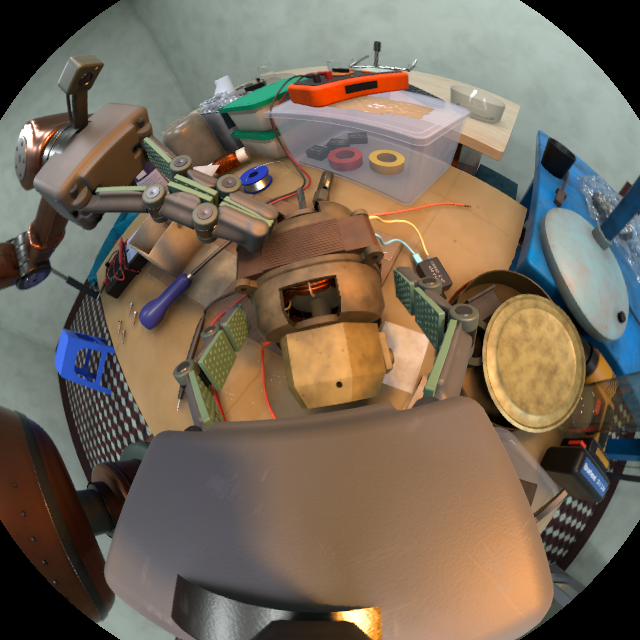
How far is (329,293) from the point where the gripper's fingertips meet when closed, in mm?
11

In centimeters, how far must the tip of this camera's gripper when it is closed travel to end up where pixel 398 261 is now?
12.4

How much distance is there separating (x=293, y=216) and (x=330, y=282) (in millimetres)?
72

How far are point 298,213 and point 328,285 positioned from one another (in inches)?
2.88

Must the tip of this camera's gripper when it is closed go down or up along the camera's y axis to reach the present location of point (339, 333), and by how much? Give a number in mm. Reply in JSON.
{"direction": "down", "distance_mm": 21}

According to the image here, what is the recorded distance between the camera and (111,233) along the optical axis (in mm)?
876

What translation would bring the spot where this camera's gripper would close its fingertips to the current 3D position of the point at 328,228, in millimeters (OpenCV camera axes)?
(7, -45, -34)

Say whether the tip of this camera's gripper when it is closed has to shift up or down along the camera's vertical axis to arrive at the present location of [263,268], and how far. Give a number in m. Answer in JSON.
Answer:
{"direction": "up", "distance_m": 0.019}

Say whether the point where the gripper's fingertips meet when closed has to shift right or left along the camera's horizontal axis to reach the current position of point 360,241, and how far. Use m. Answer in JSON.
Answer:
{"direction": "right", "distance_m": 0.026}

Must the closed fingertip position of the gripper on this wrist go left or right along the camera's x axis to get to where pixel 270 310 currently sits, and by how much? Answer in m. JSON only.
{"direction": "left", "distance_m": 0.028}

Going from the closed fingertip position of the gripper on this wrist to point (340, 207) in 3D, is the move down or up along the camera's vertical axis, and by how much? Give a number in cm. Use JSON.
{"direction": "up", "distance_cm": 7.2}

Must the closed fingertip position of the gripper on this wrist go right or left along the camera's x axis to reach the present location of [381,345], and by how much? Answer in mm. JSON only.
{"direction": "right", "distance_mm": 42}

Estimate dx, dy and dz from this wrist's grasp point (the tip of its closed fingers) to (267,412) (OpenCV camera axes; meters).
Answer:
(-0.051, 0.105, 0.040)

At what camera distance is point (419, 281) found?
13.1 centimetres

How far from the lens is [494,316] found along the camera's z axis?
0.564ft

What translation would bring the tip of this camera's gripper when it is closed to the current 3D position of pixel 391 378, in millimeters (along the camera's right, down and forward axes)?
(68, 67, 30)

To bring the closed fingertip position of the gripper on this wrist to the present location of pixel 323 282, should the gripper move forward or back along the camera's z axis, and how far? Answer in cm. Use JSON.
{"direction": "back", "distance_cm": 3.3}

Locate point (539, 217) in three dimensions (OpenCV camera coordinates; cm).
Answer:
(29.3, -13.7, 17.9)

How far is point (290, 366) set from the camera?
13.5 centimetres

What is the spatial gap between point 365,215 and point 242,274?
0.296ft
